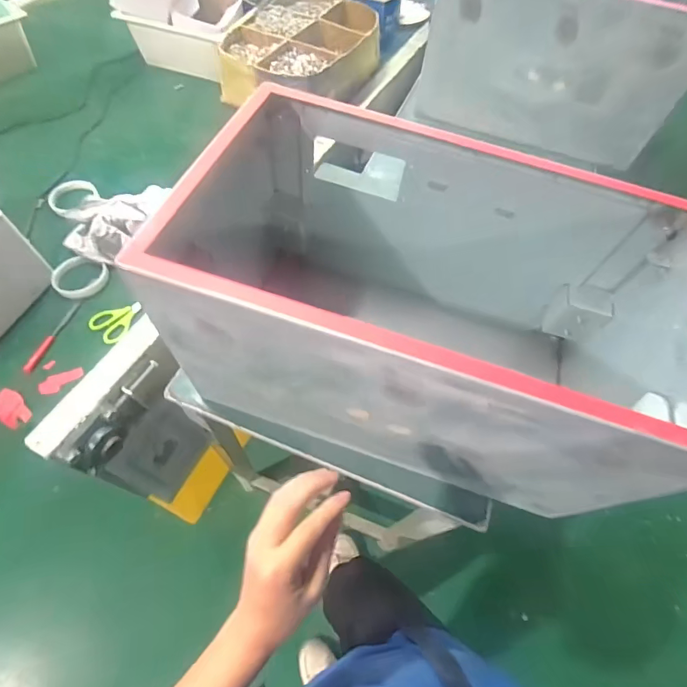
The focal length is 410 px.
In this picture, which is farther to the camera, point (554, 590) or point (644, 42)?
point (554, 590)

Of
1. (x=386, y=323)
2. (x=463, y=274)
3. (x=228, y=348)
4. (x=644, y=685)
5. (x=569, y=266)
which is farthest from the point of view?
(x=644, y=685)

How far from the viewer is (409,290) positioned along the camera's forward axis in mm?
711

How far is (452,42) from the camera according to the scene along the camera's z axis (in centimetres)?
83.1

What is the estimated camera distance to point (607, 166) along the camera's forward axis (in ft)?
2.929

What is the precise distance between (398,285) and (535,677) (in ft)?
4.121

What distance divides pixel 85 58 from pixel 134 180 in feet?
1.493

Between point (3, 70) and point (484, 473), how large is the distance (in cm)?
135.7

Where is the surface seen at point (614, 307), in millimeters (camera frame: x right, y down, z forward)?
(384, -52, 562)

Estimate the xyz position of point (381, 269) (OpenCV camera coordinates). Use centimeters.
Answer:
(6.7, -12.6, 68.7)

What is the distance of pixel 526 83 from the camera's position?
2.788 feet

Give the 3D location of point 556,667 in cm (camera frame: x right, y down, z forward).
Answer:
(61.7, 93.1, 118.9)

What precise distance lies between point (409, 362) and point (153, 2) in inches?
44.02

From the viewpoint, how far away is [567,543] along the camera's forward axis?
4.154 ft

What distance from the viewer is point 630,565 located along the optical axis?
3.958 feet

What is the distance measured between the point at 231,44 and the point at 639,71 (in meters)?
0.875

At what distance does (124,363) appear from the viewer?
0.663 meters

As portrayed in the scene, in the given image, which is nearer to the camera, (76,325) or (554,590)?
(76,325)

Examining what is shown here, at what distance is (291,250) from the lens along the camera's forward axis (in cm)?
67.2

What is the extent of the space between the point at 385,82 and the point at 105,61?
0.713 meters

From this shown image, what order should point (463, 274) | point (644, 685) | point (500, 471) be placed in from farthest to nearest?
point (644, 685)
point (463, 274)
point (500, 471)

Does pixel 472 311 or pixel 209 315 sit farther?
pixel 472 311

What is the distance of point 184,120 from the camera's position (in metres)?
0.957
